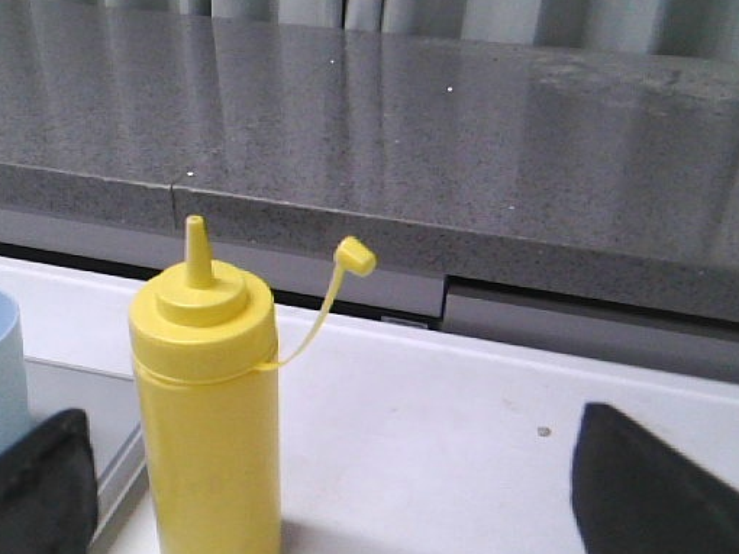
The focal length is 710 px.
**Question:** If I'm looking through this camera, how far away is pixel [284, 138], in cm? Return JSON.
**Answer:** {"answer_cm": 66.2}

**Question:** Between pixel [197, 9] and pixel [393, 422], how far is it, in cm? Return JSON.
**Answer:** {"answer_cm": 88.2}

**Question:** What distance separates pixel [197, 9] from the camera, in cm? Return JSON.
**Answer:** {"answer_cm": 112.7}

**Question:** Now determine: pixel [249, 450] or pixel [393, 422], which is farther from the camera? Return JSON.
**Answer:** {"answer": "pixel [393, 422]"}

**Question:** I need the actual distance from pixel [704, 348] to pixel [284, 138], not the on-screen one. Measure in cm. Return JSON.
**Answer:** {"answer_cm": 39.1}

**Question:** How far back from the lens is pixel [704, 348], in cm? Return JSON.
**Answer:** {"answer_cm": 53.9}

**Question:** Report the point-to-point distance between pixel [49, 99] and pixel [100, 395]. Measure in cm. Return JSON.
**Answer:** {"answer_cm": 42.8}

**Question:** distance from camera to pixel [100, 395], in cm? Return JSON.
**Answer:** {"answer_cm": 43.0}

